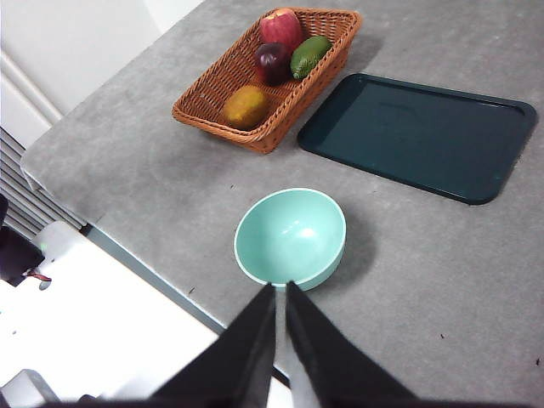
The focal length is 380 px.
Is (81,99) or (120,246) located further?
(81,99)

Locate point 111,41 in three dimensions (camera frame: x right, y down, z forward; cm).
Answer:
(-63.7, -61.7, 146.9)

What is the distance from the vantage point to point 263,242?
444mm

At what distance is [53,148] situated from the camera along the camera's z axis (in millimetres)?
736

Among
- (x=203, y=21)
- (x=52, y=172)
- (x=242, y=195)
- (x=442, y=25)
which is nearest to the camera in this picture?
(x=242, y=195)

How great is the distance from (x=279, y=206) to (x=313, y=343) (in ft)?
1.198

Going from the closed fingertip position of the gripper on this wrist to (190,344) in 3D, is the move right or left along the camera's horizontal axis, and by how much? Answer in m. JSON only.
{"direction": "left", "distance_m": 0.096}

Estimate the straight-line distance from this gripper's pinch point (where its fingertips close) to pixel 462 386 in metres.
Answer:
0.280

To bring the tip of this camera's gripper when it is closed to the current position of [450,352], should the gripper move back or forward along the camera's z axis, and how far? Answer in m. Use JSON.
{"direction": "forward", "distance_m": 0.216}

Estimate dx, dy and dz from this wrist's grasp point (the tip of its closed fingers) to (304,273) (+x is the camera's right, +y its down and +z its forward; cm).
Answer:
(2.7, 4.7, 29.5)

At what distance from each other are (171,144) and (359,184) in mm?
330

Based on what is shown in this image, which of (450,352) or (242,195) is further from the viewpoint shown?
(242,195)

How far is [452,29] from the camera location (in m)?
0.605

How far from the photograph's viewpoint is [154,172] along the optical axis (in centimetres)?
60.8

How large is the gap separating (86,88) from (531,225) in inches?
60.35

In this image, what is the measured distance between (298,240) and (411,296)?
0.138m

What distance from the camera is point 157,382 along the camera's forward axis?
15.70 inches

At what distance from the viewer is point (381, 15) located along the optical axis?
685mm

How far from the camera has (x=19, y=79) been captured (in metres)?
1.283

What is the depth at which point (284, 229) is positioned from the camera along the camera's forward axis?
455 millimetres

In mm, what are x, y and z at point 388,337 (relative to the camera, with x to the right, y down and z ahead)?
(103, 127, 362)

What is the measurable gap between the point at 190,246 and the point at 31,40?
47.48 inches

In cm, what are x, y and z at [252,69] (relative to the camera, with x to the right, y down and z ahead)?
(-4.7, -23.2, 66.6)

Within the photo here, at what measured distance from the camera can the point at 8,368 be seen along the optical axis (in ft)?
1.509

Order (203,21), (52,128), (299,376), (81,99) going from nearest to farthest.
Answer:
(299,376) → (52,128) → (203,21) → (81,99)

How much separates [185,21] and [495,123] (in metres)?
0.729
